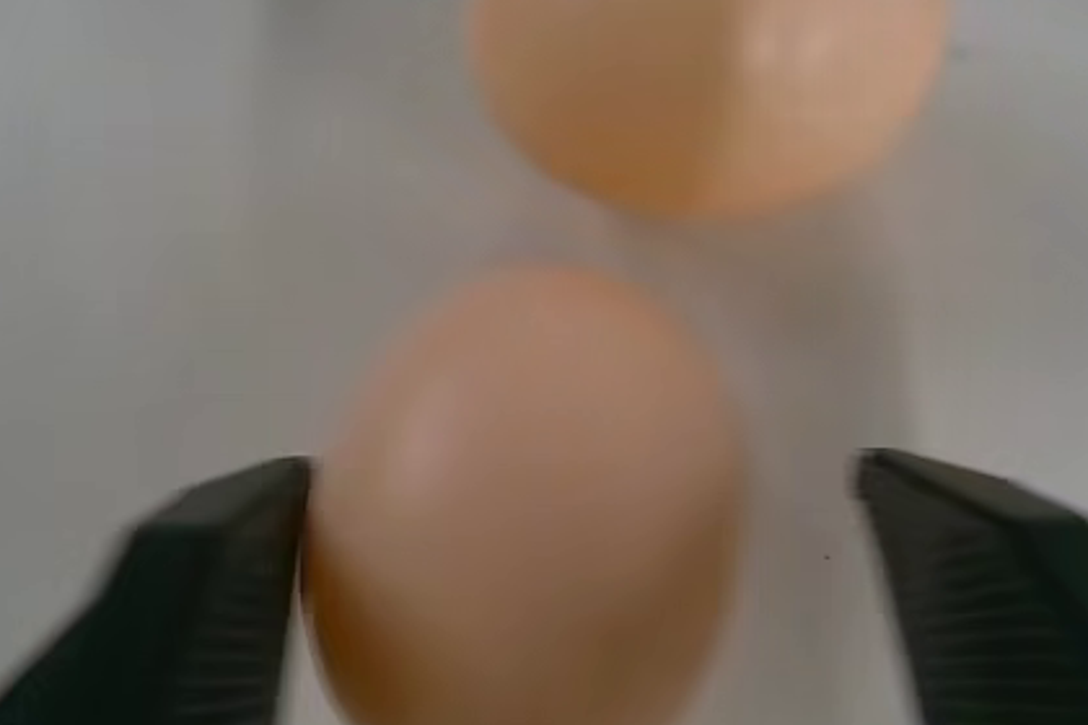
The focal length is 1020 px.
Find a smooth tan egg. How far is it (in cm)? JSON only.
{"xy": [521, 521], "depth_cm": 8.1}
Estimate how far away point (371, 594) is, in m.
0.085
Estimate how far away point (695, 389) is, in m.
0.090
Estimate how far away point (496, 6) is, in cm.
10.9
